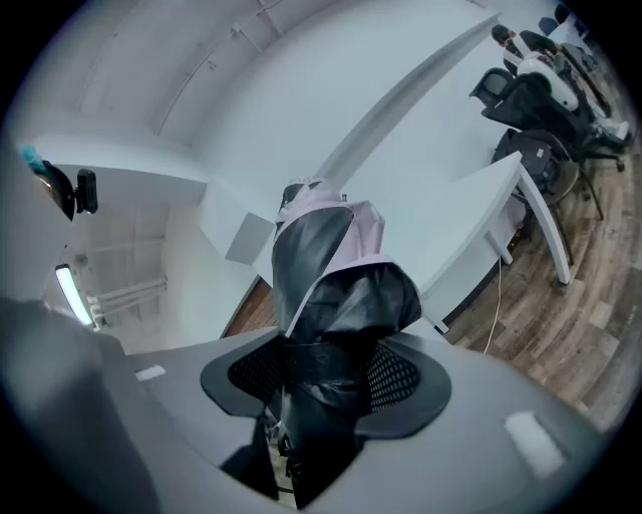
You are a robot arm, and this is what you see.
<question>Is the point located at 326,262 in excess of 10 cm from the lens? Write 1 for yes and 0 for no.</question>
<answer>0</answer>
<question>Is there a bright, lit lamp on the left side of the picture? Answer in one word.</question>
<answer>Yes</answer>
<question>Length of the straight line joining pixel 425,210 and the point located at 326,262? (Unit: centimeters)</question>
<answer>108.1 cm</answer>
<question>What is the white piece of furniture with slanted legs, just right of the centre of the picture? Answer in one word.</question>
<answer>Table</answer>
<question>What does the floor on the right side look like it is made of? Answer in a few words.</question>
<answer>Brown wood planks</answer>
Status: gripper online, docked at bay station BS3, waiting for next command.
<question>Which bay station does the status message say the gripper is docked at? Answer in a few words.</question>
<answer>BS3</answer>
